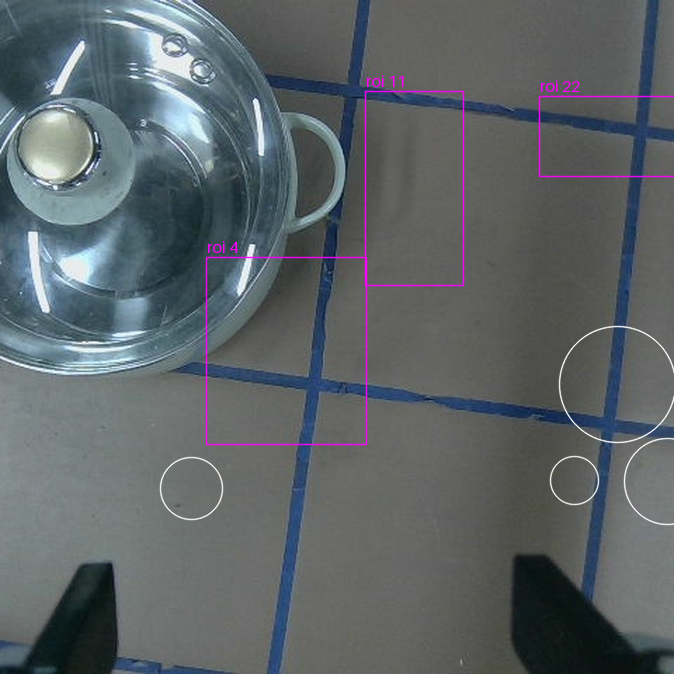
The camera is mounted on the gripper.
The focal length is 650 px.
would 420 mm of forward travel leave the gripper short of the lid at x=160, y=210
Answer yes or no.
No.
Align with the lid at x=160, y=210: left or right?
Left.
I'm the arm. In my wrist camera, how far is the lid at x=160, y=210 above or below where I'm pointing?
Up by 114 mm.
